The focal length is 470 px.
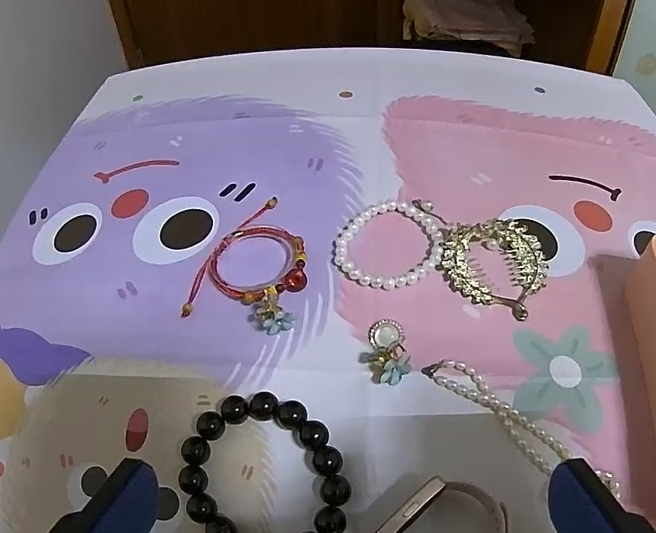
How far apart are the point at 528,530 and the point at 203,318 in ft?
0.725

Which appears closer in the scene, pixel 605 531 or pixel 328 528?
pixel 605 531

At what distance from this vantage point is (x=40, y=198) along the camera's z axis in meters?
0.378

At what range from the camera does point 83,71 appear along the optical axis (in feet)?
3.864

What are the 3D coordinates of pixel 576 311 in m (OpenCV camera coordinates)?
(0.159, 0.025, 0.272)

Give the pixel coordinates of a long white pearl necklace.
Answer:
(505,414)

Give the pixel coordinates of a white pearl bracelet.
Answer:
(387, 246)

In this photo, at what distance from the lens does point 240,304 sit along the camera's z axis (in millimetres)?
287

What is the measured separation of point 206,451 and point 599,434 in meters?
0.214

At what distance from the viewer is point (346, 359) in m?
0.259

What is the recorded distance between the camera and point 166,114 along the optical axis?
1.447ft

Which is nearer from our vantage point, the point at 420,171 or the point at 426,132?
the point at 420,171

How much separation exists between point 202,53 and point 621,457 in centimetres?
160.1

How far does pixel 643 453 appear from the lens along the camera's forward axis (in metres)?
0.207

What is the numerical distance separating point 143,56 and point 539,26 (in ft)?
4.066

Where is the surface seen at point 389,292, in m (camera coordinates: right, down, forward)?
(0.038, 0.015, 0.288)

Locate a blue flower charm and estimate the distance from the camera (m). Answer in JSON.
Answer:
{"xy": [272, 319], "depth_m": 0.277}

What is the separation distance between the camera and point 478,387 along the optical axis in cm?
24.2

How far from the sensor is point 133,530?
8.5cm

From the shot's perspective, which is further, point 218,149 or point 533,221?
point 218,149
